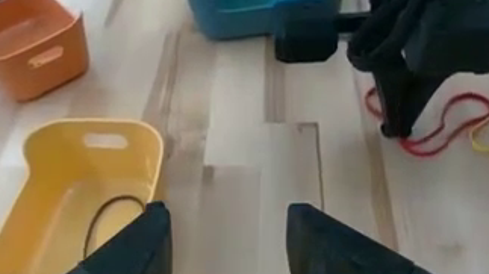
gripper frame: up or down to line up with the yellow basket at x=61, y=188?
Down.

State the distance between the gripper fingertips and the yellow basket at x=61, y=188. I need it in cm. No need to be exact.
Roughly 28 cm.

